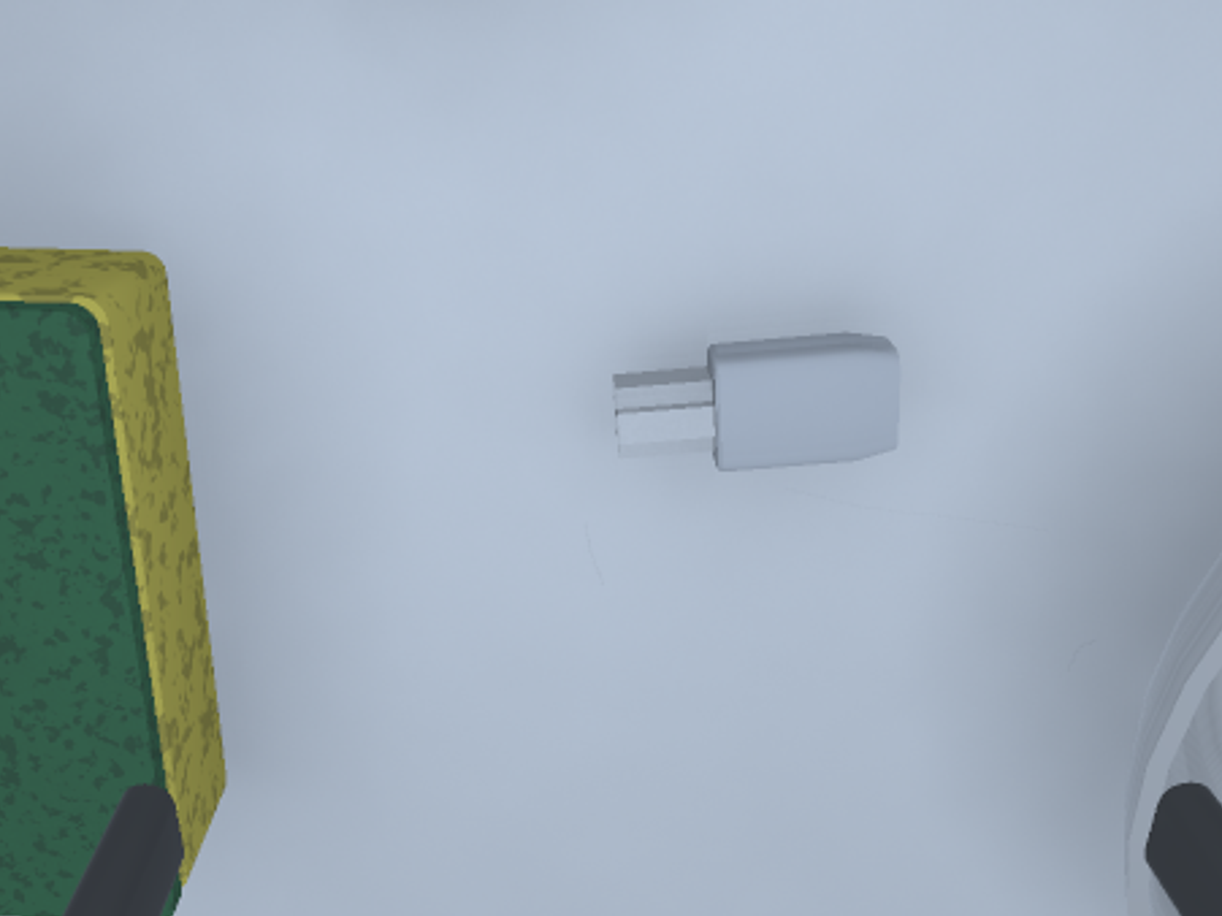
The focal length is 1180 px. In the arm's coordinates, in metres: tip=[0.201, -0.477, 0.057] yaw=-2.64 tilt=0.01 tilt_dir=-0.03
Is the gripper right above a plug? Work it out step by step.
Plug: at (768, 402)
Going straight down, the gripper lands at: (624, 464)
Gap right in the image ≈ 0.020 m
Gap up in the image ≈ 0.016 m
Image right, in the arm's axes = (cos(yaw), sin(yaw)) = (cos(-2.64), sin(-2.64)) = (-0.877, -0.481)
Image up, in the arm's axes = (-sin(yaw), cos(yaw)) = (0.481, -0.877)
Move = gap right * image right + gap up * image up = 0.020 * (-0.877, -0.481) + 0.016 * (0.481, -0.877) = (-0.010, -0.024) m
Goal = tip + move = (0.201, -0.477) + (-0.010, -0.024) = (0.191, -0.501) m
Distance to move = sqrt((-0.010)^2 + (-0.024)^2) = 0.026 m
Lined up (within 0.02 m)? 0.026 >= 0.02, so no
